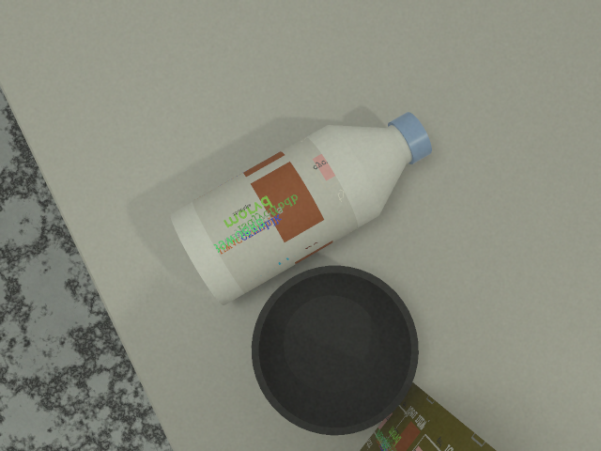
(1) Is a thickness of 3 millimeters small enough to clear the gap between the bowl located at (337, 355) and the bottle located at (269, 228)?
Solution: Yes
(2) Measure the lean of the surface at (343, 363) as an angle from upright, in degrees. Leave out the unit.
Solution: 90
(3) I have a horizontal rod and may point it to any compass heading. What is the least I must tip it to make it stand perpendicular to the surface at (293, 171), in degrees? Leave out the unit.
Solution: 64
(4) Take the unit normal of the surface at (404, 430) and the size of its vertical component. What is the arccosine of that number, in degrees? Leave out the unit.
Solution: 90
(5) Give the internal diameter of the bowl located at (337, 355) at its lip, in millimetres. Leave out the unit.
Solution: 91
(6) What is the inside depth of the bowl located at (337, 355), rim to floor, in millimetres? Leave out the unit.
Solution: 31
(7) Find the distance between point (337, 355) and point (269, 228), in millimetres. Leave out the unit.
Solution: 105
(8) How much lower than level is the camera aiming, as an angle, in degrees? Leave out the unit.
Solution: 85
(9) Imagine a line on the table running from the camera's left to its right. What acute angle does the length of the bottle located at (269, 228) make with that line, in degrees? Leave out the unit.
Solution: 30
